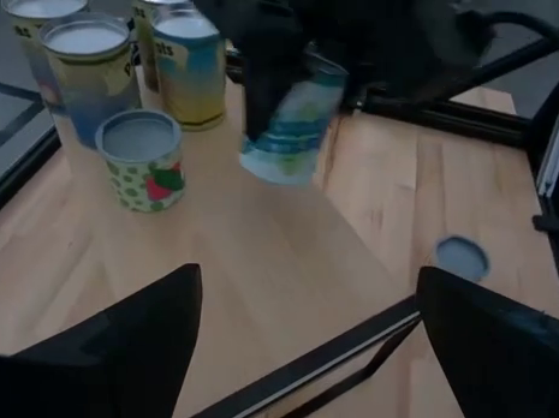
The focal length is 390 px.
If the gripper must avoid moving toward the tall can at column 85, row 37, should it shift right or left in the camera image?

right

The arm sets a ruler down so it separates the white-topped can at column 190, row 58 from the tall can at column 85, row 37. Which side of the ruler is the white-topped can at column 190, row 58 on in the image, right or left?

right

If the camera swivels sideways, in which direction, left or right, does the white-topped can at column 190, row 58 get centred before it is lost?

left

